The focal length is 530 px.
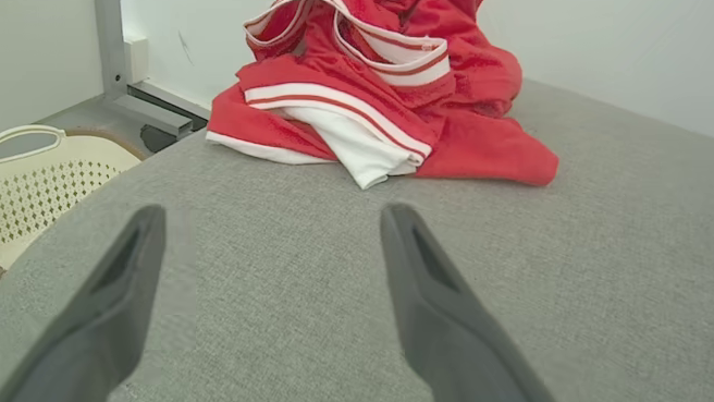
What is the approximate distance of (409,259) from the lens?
0.098 metres

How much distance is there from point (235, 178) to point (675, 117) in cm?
56.7

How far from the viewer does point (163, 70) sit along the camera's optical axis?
100.2 cm

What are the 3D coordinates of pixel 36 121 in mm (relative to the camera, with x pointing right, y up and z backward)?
(-556, 140, -848)

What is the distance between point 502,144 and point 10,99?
31.13 inches

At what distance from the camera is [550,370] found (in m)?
0.253

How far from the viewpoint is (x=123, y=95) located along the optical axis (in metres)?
1.004

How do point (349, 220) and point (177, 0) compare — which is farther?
point (177, 0)

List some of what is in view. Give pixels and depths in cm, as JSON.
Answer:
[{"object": "garment", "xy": [384, 65], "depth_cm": 34.4}]

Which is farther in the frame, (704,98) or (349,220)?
(704,98)

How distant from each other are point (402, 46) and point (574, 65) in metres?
0.433

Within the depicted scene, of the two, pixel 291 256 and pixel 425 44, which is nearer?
pixel 291 256

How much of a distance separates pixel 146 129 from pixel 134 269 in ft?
3.256

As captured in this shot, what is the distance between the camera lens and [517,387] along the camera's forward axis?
0.076 m

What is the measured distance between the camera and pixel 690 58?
0.655 meters

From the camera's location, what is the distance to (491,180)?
36.4cm

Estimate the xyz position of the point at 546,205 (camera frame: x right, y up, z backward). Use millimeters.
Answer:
(113, -3, -350)

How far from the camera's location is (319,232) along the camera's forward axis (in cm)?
30.4
